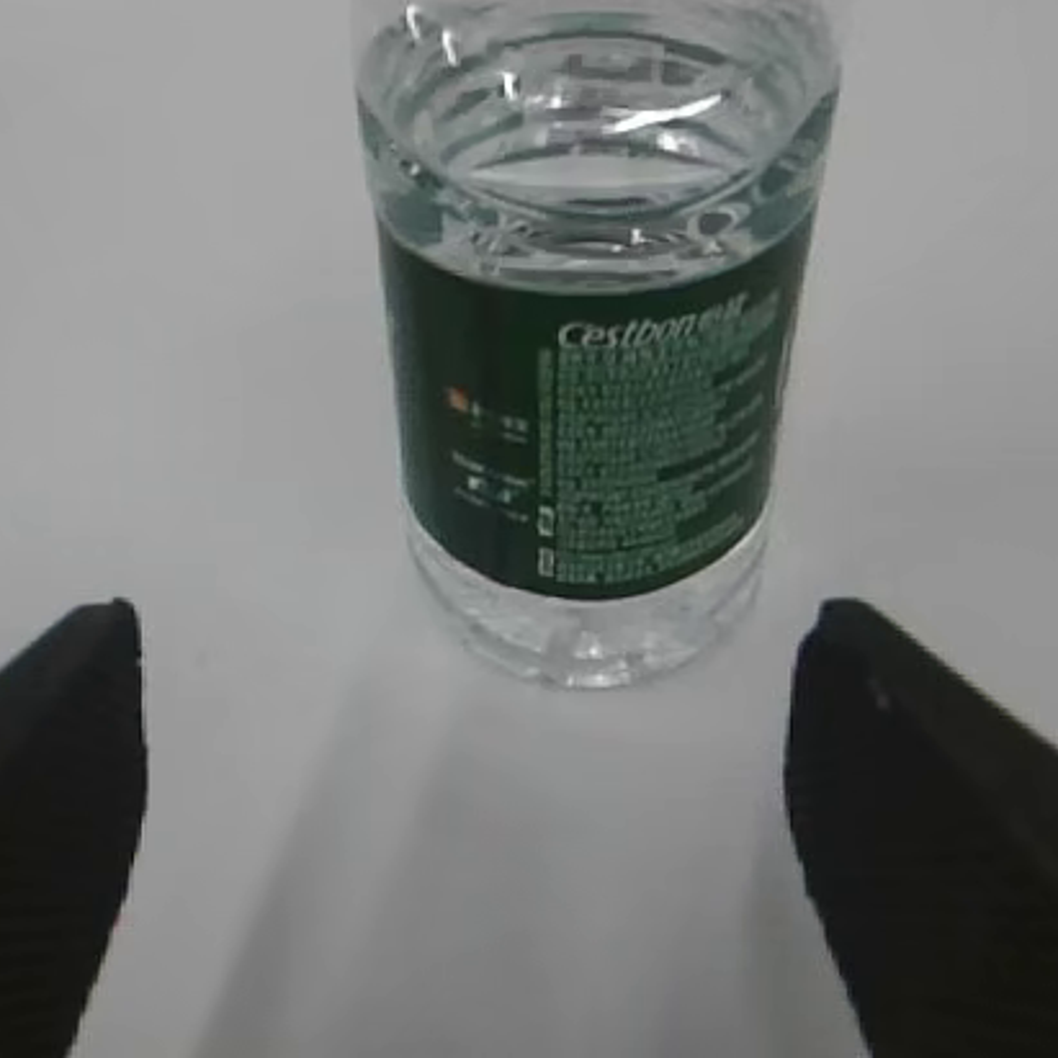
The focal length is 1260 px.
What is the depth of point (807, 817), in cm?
11.5
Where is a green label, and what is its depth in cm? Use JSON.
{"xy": [585, 433], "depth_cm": 16.1}
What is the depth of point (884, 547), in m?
0.220
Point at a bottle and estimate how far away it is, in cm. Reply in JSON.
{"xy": [585, 132], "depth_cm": 14.4}
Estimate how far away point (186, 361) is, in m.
0.268
